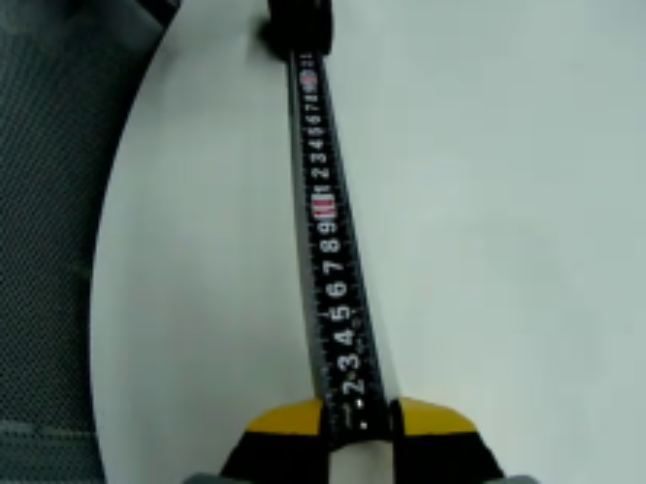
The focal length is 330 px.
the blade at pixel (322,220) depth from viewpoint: 5.8 in
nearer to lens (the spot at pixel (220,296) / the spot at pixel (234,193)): The spot at pixel (220,296)
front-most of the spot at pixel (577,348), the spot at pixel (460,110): The spot at pixel (577,348)
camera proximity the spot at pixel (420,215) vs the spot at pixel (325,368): The spot at pixel (325,368)
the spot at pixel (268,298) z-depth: 5.9 in
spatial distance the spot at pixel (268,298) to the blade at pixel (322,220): 1.7 in
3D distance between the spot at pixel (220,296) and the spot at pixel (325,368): 2.5 in
